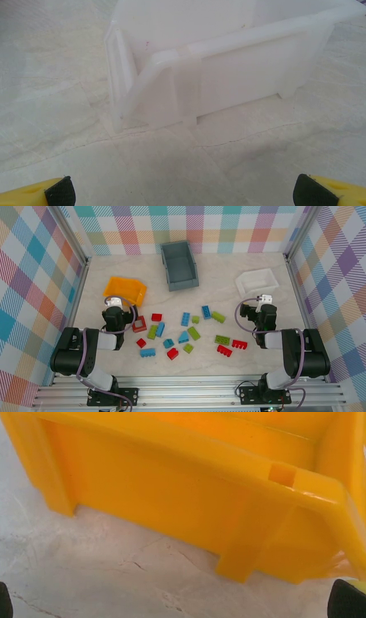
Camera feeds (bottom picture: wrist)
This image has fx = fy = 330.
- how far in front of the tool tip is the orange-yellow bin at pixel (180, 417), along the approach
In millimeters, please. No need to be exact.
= 144
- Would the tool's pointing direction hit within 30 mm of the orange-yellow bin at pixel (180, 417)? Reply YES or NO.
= YES
